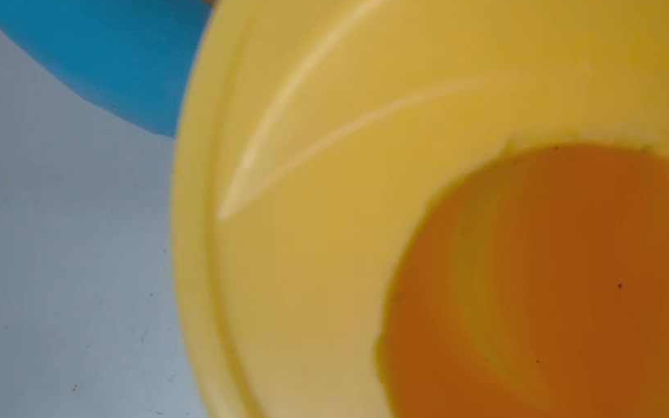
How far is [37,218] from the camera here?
0.42 metres

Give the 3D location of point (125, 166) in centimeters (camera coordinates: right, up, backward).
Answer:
(-11.6, 2.2, -38.9)

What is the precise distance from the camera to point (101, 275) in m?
0.37

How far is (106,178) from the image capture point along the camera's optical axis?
15.59 inches

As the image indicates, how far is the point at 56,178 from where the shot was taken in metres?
0.42

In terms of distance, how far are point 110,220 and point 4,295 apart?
3.29 inches

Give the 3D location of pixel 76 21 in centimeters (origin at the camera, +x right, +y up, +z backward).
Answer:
(-10.6, 7.6, -29.7)

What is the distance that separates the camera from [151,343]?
33.0 centimetres

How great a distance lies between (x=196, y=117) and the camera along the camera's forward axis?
0.07m

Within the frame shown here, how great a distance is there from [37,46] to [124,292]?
122 millimetres

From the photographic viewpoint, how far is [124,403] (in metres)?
0.33

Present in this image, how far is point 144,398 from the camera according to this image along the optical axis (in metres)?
0.32

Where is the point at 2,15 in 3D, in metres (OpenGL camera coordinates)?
(-0.133, 0.077, -0.299)

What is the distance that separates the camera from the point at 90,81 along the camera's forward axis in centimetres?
32.2
